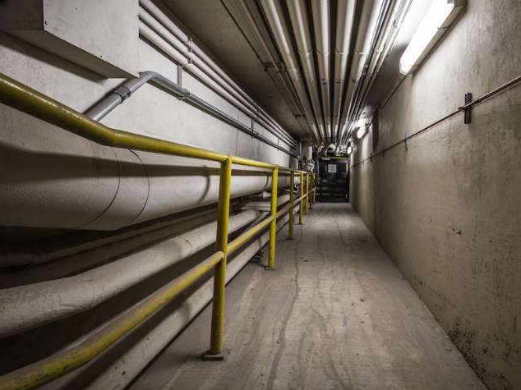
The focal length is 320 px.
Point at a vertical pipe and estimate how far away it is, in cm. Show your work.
Location: (221, 265)
Opposite edges: (214, 359), (228, 157)
Size in pixels = √((228 - 214)² + (359 - 157)²) = 202 px
Actual size ≈ 109.4 cm
Depth = focal length · actual size / size in pixels = 320 · 109.4 / 202 = 173.3 cm
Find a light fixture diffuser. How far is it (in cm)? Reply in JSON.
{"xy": [434, 25], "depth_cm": 199.9}
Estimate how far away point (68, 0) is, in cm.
142.0
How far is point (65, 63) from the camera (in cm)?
156.6
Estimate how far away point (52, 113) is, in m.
0.882
